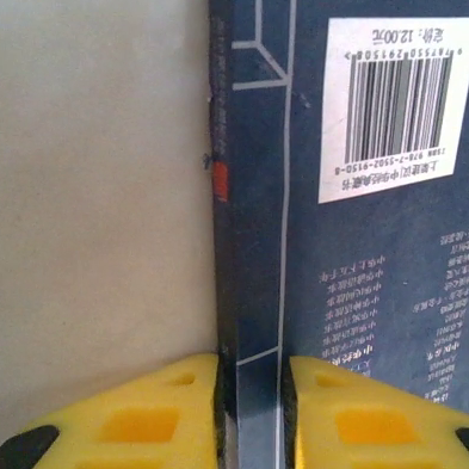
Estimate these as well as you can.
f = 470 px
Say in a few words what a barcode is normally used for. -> scanning to identify a product
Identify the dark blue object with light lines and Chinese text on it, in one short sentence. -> It is a book, seen from its spine and back cover.
the barcode label at (x=387, y=109) relative to the jaws, all three axes please
Use centimeters. -> Go 2.2 cm right, 5.2 cm up and 1.0 cm forward.
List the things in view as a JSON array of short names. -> ["dark blue book", "white barcode label", "yellow gripper fingers", "pale surface"]
